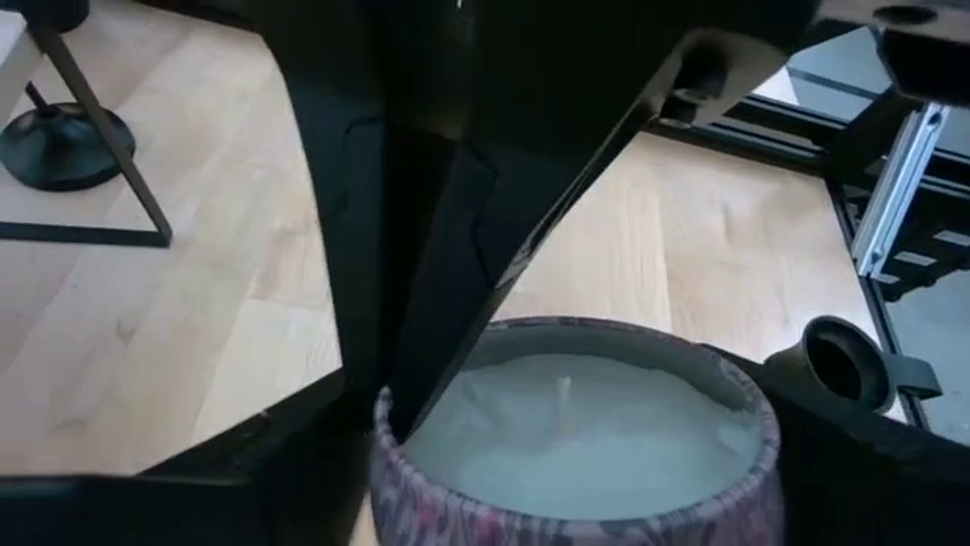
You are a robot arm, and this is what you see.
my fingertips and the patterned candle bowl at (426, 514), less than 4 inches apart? Yes
